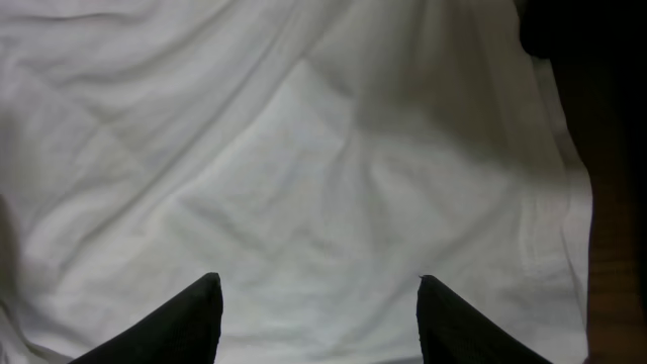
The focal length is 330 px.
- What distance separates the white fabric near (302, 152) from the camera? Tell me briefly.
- The white fabric near (302, 152) appears at a camera distance of 0.207 m.
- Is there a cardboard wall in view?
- No
